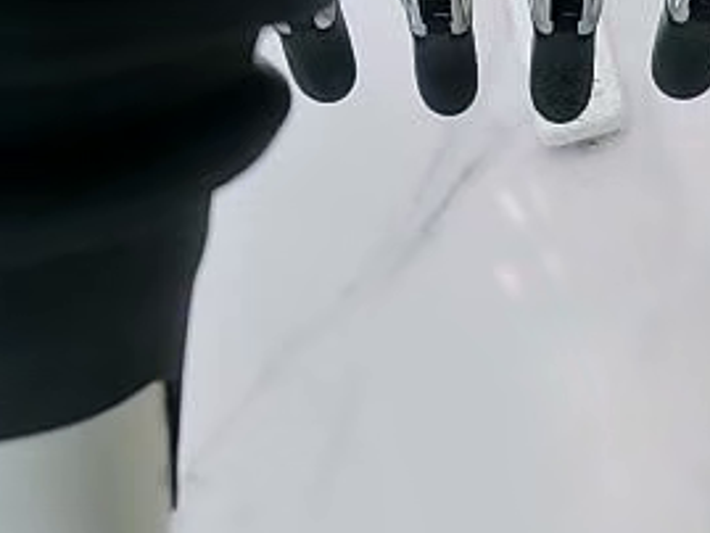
Input: Find the distance between point 560,9 and the camera.
Output: 17.0 cm
Input: For this image, determine the depth of point 518,257.
Output: 60.9 cm
Input: Do you think point 471,391 or point 80,468 is closer to the camera?
Output: point 80,468
